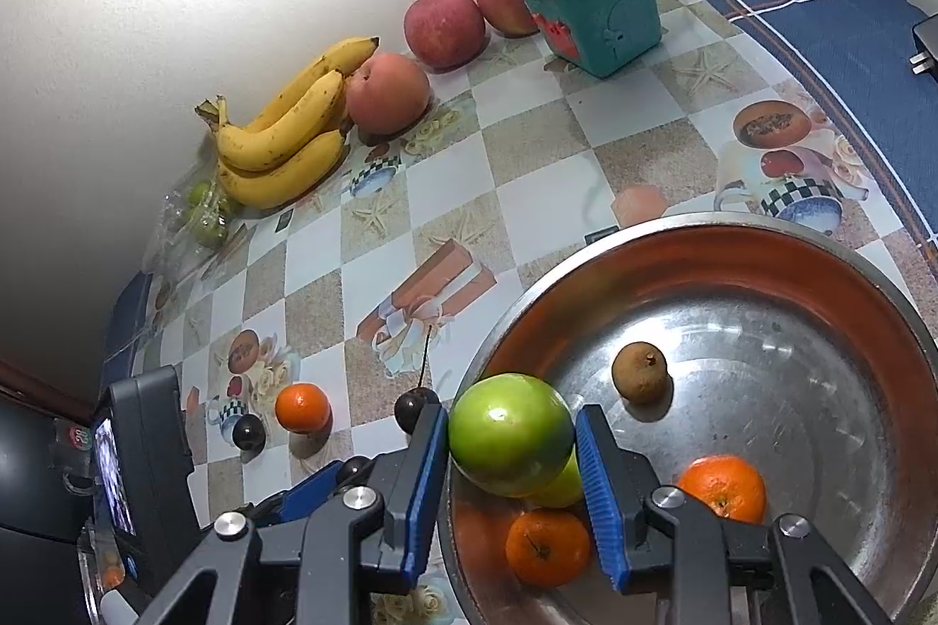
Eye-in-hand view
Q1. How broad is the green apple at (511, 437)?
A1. 3.4 centimetres

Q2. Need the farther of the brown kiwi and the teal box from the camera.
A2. the teal box

